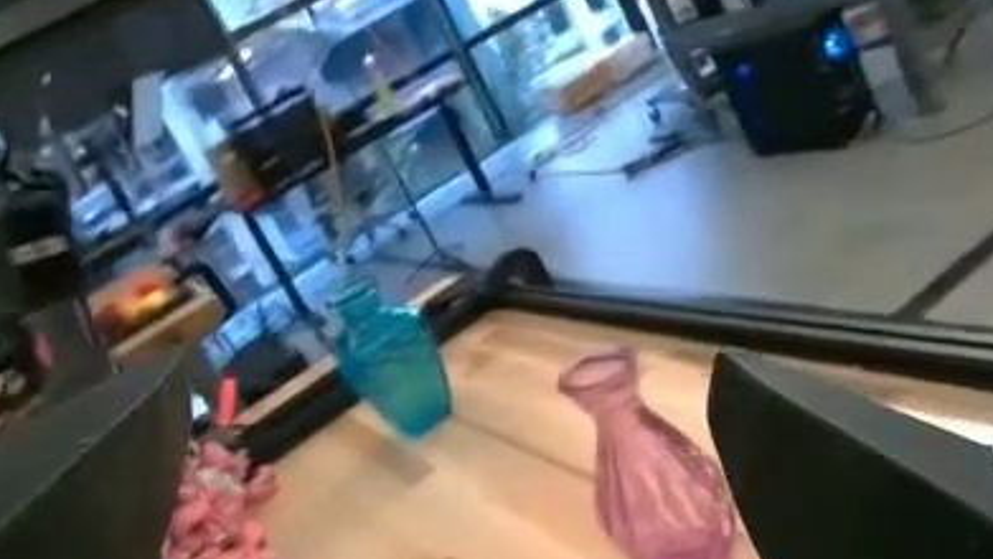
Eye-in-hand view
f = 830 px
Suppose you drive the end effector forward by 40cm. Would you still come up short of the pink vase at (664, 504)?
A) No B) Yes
A)
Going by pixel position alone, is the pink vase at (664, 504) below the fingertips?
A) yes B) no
A)
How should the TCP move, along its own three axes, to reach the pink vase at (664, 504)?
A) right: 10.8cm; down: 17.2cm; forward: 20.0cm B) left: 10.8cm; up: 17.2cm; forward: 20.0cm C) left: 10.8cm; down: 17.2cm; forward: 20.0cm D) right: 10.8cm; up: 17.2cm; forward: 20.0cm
A)
